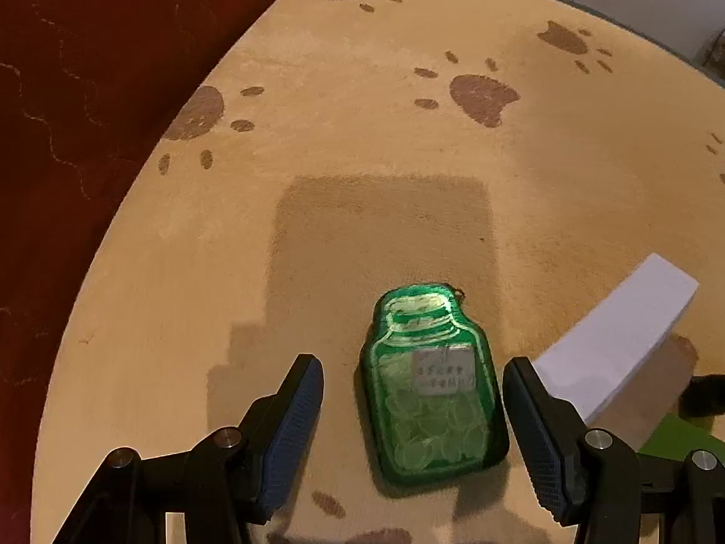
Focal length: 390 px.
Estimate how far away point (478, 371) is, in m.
0.119
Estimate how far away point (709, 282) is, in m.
0.167
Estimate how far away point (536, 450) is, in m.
0.084
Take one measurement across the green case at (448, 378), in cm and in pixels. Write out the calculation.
Real size ≈ 4.2 cm
Edge pixels: (366, 396), (494, 369)
Size in the image = sqrt((494 - 366)^2 + (396 - 369)^2) = 131 px
